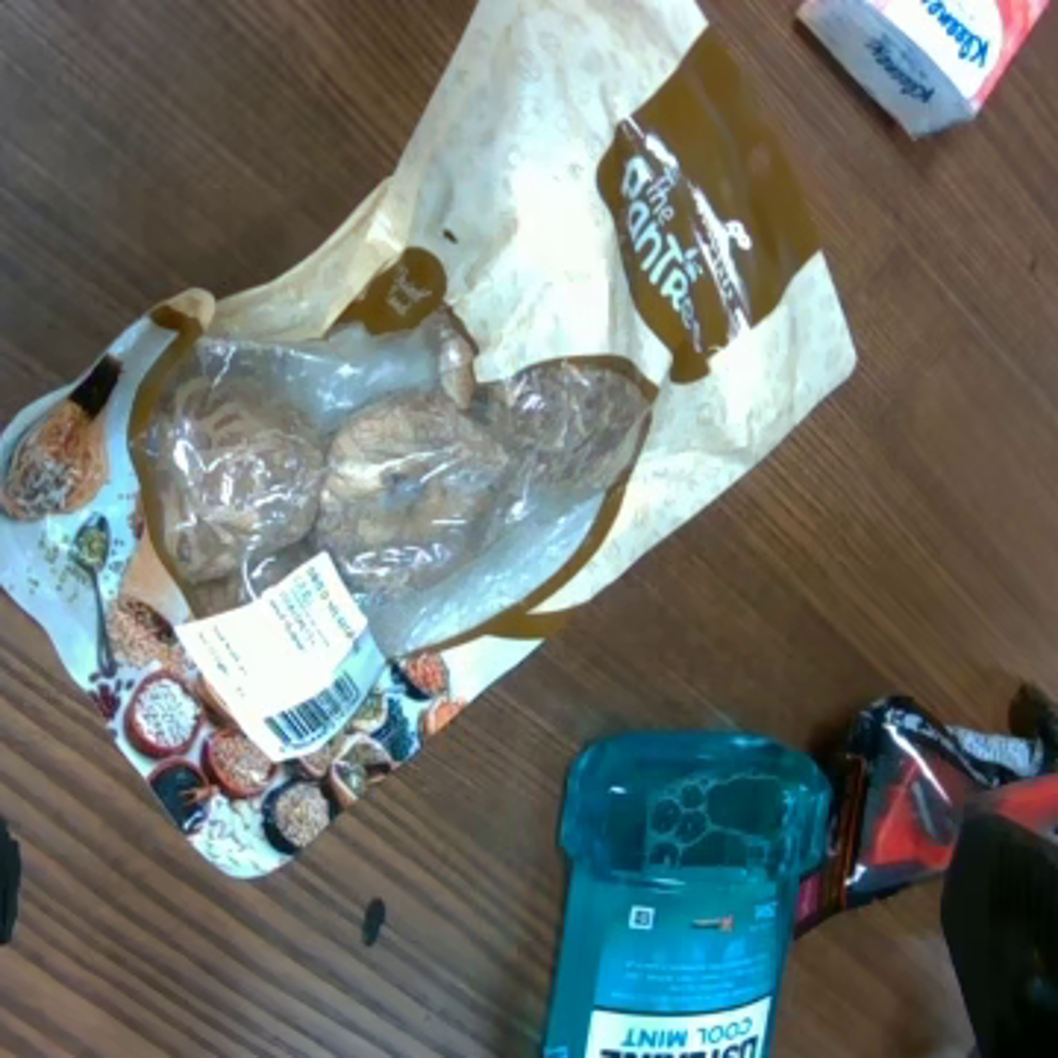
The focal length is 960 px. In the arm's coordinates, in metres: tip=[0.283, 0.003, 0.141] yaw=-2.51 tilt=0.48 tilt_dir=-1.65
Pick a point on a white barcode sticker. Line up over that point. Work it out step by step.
White barcode sticker: pixel (283, 650)
Where the gripper would land: (286, 628)
Offset right in the picture ≈ -0.001 m
Offset up in the picture ≈ -0.006 m
Picture right, in the arm's axes = (cos(yaw), sin(yaw)) = (cos(-2.51), sin(-2.51)) = (-0.807, -0.590)
Picture up, in the arm's axes = (-sin(yaw), cos(yaw)) = (0.590, -0.807)
Move = offset right × picture right + offset up × picture up = -0.001 × (-0.807, -0.590) + (-0.006) × (0.590, -0.807) = (-0.003, 0.005) m
Goal = tip + move = (0.283, 0.003) + (-0.003, 0.005) = (0.280, 0.008) m
Distance to move = √((-0.003)² + 0.005²) = 0.006 m
Lined up to begin with (within 0.02 m)? 0.006 < 0.02, so yes
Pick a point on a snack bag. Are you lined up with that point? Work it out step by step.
Snack bag: pixel (368, 454)
Where the gripper would land: (286, 628)
Offset right in the picture ≈ 0.018 m
Offset up in the picture ≈ 0.039 m
Picture right, in the arm's axes = (cos(yaw), sin(yaw)) = (cos(-2.51), sin(-2.51)) = (-0.807, -0.590)
Picture up, in the arm's axes = (-sin(yaw), cos(yaw)) = (0.590, -0.807)
Move = offset right × picture right + offset up × picture up = 0.018 × (-0.807, -0.590) + 0.039 × (0.590, -0.807) = (0.008, -0.042) m
Goal = tip + move = (0.283, 0.003) + (0.008, -0.042) = (0.291, -0.039) m
Distance to move = √(0.008² + (-0.042)²) = 0.043 m
Lined up (within 0.02 m)? 0.043 ≥ 0.02, so no
